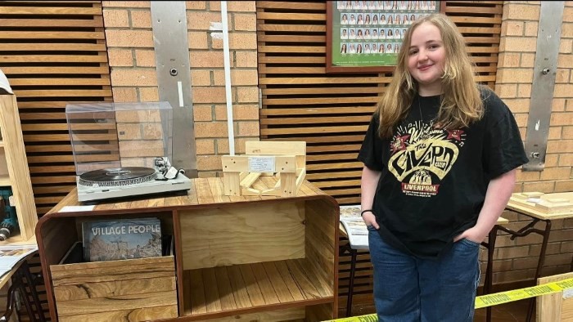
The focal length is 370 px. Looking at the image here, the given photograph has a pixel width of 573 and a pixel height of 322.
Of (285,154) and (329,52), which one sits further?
(329,52)

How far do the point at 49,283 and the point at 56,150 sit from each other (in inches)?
31.9

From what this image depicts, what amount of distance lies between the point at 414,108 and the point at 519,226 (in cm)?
180

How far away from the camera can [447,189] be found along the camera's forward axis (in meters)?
1.25

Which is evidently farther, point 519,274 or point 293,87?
point 519,274

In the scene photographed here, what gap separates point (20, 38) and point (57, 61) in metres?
0.19

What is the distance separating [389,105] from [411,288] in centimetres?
71

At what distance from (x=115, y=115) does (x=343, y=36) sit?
1.29m

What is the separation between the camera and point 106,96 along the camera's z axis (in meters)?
1.89

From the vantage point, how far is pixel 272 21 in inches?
79.1

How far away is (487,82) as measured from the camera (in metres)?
2.32

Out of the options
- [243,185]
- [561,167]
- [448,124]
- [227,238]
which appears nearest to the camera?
[448,124]

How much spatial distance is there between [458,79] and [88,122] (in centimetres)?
159

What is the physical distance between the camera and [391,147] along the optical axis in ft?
4.51

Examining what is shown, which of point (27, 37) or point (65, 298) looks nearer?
point (65, 298)

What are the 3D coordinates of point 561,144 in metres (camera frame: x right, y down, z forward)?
(1.82, -0.11, 2.42)

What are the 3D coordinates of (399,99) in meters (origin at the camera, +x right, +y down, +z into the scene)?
(0.42, -0.23, 1.36)

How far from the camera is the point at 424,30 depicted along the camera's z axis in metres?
1.24

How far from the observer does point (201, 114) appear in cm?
197

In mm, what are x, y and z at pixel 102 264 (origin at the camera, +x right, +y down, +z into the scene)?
(-711, 401, 1414)

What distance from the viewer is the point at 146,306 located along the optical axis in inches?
58.2

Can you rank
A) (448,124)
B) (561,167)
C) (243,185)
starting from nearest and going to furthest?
(448,124) → (243,185) → (561,167)

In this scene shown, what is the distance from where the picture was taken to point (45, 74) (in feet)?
6.07
